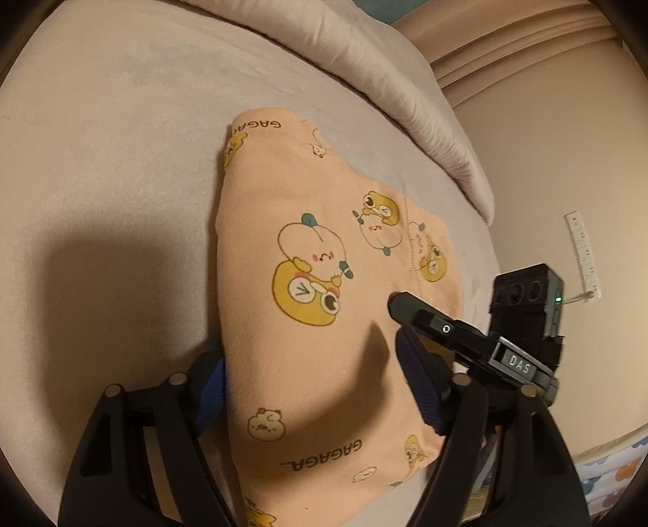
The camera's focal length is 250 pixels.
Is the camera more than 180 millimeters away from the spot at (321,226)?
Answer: No.
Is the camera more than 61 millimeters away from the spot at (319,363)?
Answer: Yes.
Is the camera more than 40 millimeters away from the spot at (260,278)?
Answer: Yes.
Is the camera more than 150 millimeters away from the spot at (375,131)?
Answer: Yes.
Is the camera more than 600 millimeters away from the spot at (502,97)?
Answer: Yes.
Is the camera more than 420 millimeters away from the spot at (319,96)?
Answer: No.
